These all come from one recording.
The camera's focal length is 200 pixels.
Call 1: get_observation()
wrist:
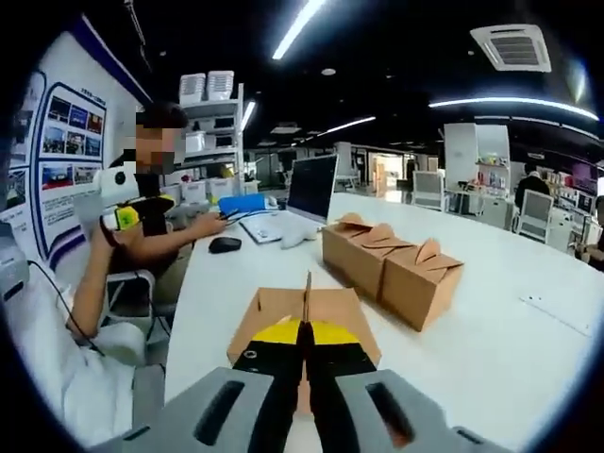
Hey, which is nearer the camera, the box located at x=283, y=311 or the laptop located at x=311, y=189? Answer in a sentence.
Checking the box located at x=283, y=311 against the laptop located at x=311, y=189, the one with less depth is the box.

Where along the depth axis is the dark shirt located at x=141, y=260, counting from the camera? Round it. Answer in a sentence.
The dark shirt located at x=141, y=260 lies at roughly 49 cm from the camera.

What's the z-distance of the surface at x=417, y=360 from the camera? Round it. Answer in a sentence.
The image puts the surface at x=417, y=360 at a depth of 17 cm.

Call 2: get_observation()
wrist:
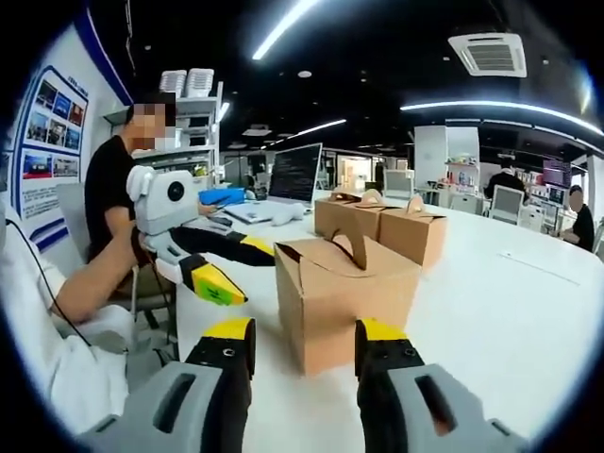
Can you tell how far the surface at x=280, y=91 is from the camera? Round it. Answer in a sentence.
In this image, the depth of the surface at x=280, y=91 is roughly 332 cm.

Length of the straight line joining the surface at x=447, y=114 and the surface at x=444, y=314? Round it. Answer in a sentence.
The surface at x=444, y=314 lies at a distance from the surface at x=447, y=114 of about 550 cm.

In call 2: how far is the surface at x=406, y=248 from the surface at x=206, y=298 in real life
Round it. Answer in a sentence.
Measured in 3D, the distance from the surface at x=206, y=298 to the surface at x=406, y=248 is 30 cm.

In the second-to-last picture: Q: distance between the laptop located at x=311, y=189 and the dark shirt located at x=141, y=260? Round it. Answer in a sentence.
Measured point to point, the laptop located at x=311, y=189 and the dark shirt located at x=141, y=260 are 70 cm apart.

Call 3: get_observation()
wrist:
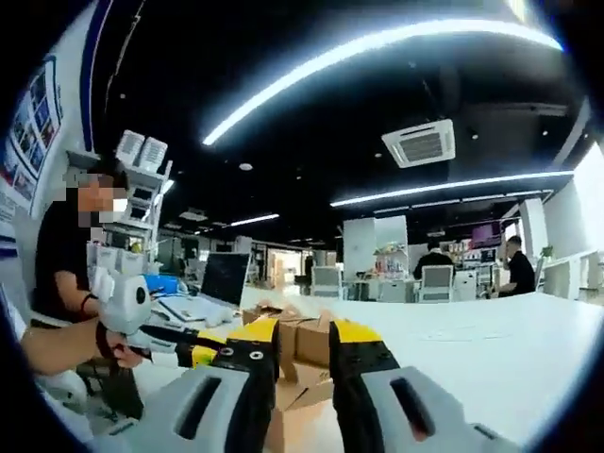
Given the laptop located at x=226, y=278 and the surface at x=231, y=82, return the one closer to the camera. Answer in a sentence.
Weighing the laptop located at x=226, y=278 against the surface at x=231, y=82 for camera distance, the nearer is the laptop located at x=226, y=278.

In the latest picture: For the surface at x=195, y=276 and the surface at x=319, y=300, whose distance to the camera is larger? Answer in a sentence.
Given the surface at x=195, y=276 and the surface at x=319, y=300, the farther one from the lens is the surface at x=195, y=276.

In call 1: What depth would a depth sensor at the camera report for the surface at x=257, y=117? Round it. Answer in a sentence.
The estimated depth of the surface at x=257, y=117 from the camera is 462 cm.

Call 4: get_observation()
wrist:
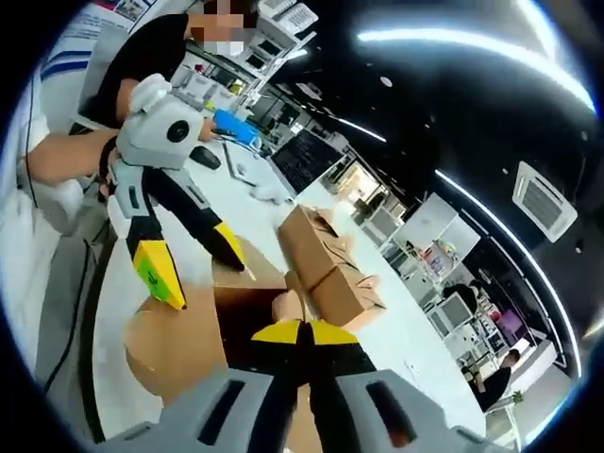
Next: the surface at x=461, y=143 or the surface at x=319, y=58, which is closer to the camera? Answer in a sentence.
Between the surface at x=461, y=143 and the surface at x=319, y=58, the one that comes first in depth is the surface at x=461, y=143.

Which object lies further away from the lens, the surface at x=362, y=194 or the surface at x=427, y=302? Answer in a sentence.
Comparing the surface at x=427, y=302 and the surface at x=362, y=194, the more distant object is the surface at x=362, y=194.

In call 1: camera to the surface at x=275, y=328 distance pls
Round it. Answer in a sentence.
The surface at x=275, y=328 has a depth from the camera of 10 cm.

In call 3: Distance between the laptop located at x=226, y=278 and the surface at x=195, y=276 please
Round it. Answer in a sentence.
From the laptop located at x=226, y=278 to the surface at x=195, y=276 it is 553 cm.

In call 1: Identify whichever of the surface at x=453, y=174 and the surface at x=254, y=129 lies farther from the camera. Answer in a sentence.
Of the surface at x=453, y=174 and the surface at x=254, y=129, the one with the larger depth is the surface at x=254, y=129.

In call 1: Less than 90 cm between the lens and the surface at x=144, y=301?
Yes

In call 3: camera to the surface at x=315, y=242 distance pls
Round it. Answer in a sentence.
The surface at x=315, y=242 is at a depth of 550 cm.

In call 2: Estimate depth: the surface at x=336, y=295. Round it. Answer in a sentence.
The surface at x=336, y=295 sits 10 cm from the camera.

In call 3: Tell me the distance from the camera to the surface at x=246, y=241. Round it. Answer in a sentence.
In camera coordinates, the surface at x=246, y=241 has a depth of 558 cm.

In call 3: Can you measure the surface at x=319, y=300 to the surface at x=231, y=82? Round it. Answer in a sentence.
The estimated distance from the surface at x=231, y=82 to the surface at x=319, y=300 is 229 cm.

